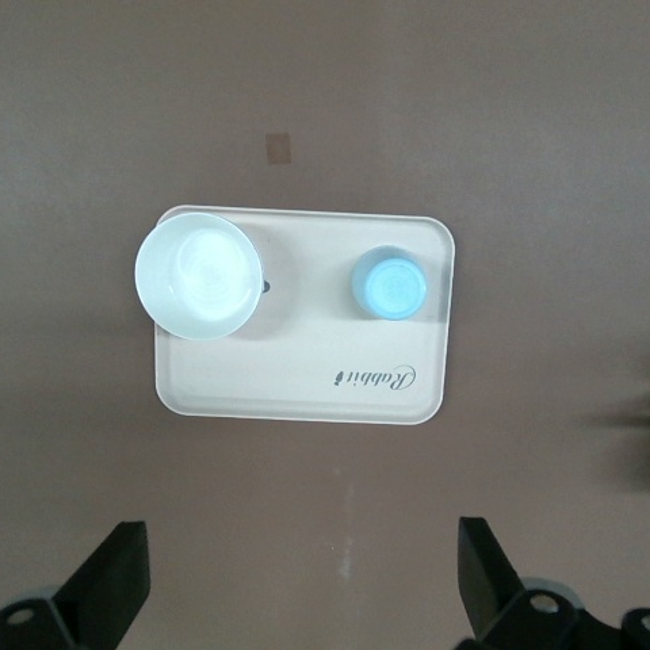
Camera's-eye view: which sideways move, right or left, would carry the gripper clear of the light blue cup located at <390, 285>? left
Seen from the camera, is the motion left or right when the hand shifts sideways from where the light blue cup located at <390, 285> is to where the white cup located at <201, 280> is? left
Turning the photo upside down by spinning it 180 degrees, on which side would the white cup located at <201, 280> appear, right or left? right
